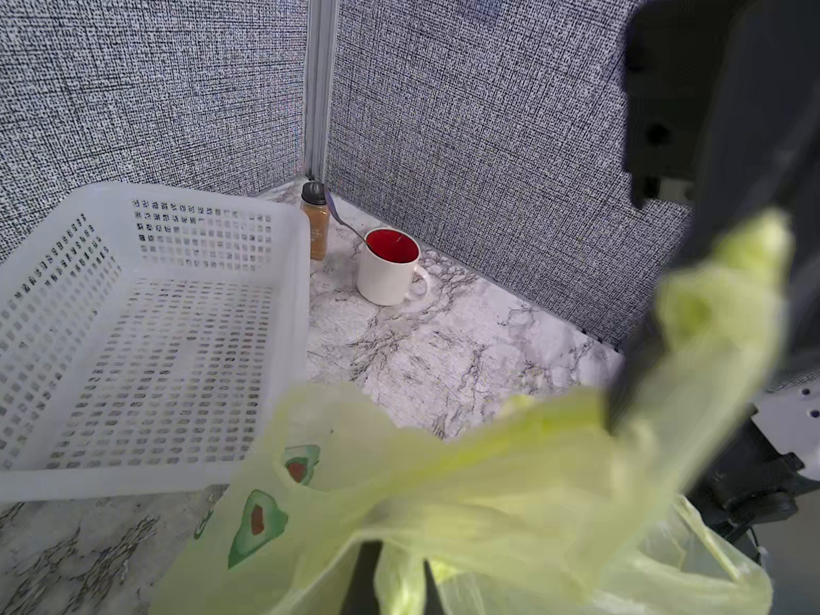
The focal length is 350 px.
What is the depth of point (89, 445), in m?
0.316
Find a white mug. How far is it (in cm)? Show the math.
Position in the image: (388, 271)
Edges: (391, 305), (398, 231)
Size in pixels = √((398 − 391)² + (305 − 231)²) = 74 px
Physical size ≈ 10.5 cm
Distance from the camera = focal length × physical size ÷ size in pixels = 350 × 10.5 ÷ 74 = 49.7 cm
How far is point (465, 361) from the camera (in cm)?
49.8
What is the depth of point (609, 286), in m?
0.616
